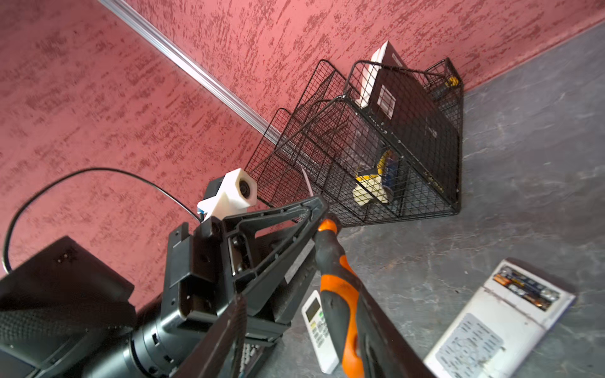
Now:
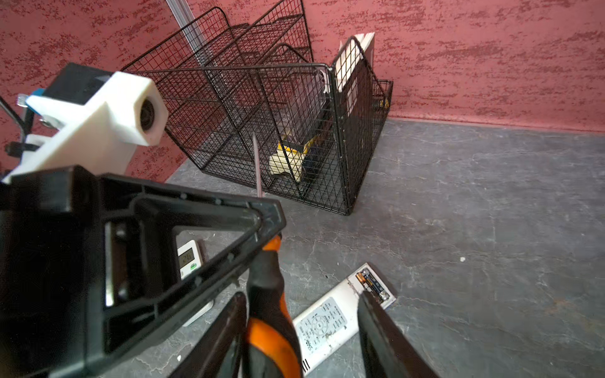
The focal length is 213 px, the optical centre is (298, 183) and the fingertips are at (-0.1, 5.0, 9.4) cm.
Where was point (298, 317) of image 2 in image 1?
[436, 346]
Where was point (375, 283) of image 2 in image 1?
[528, 282]
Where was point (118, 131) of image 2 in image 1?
[233, 203]
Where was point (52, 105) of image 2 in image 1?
[205, 203]
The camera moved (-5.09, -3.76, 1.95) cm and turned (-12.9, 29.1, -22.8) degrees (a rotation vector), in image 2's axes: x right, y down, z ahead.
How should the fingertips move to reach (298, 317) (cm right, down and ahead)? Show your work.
Match in image 1: (436, 346)
Lens distortion: small, but non-square pixels can throw off triangulation
Depth ~ 28.7 cm
Right of the camera ~ 0.0 cm
Down from the camera ~ 17.0 cm
From the fingertips = (right, down, depth) - fingertips = (0.0, 17.0, 28.7) - (-0.1, 5.0, 9.4) = (0.1, 12.0, 19.3) cm
Would the fingertips close on that exact spot? no
